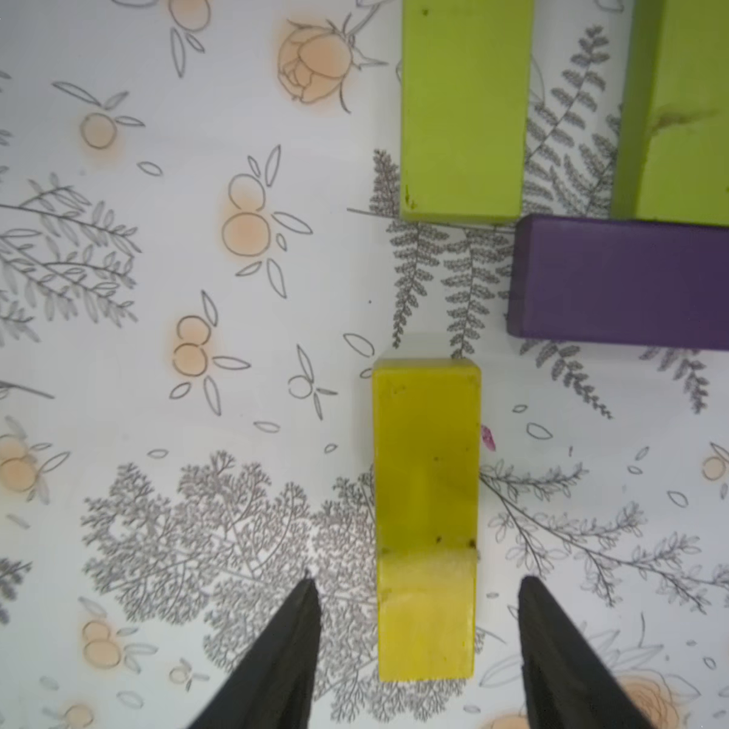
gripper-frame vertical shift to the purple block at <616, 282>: Up 60 millimetres.
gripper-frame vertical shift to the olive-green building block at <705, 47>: Up 108 millimetres.
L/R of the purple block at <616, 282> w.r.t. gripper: Right.
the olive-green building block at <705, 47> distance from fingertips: 137 millimetres.
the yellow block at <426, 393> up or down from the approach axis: Up.
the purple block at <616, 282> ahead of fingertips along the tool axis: 39 millimetres.
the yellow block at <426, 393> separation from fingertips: 46 millimetres.
